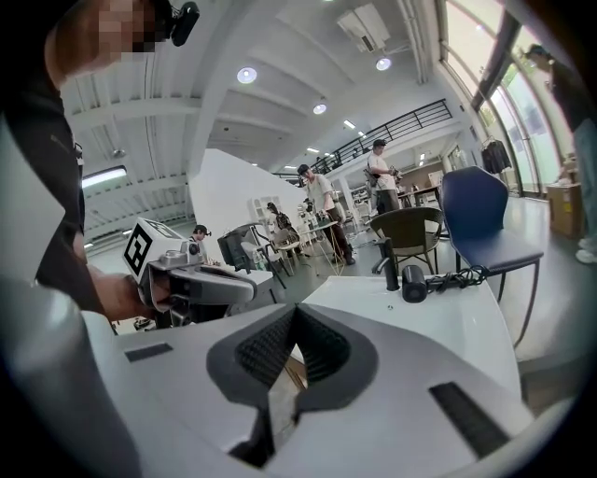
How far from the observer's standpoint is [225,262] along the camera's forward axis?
2.439 m

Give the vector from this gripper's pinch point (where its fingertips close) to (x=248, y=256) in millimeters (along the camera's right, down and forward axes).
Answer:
(-736, 272, 1876)

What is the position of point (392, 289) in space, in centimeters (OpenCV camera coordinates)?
(31.2, 18.7, 40.4)

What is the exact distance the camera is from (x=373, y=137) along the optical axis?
4.512 meters

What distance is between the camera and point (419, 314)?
27.2 cm

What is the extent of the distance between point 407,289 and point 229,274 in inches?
16.73

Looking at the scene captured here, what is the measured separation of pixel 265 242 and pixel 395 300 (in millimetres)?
2390

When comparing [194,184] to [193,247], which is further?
[194,184]

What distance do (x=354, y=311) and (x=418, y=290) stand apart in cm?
19.8

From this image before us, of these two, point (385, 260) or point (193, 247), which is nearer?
point (193, 247)

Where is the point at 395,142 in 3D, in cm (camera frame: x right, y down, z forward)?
(344.9, -330.4, 394.7)

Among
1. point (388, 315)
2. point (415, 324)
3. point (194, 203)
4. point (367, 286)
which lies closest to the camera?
point (415, 324)

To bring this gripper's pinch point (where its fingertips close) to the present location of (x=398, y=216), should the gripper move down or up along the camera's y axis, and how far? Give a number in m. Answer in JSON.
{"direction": "up", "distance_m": 0.162}

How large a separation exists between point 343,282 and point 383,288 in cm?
18.0

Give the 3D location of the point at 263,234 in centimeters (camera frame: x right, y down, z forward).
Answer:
(-68.9, 1.3, 266.3)

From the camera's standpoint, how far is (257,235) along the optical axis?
7.984ft

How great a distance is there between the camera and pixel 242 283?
0.512 feet

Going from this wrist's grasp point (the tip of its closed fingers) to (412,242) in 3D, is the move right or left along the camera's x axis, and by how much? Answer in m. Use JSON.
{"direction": "right", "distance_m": 0.744}

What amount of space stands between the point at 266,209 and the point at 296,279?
2461mm

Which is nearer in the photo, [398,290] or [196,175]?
[398,290]

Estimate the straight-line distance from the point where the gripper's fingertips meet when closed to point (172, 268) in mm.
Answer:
143

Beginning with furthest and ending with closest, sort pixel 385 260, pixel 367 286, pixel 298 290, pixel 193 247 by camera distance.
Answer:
pixel 298 290
pixel 367 286
pixel 385 260
pixel 193 247

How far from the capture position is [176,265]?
0.136 meters

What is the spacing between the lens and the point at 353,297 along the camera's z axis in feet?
1.528

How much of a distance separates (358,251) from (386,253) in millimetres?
2191

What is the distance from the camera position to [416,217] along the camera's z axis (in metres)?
0.688

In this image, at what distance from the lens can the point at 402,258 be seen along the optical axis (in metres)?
0.912
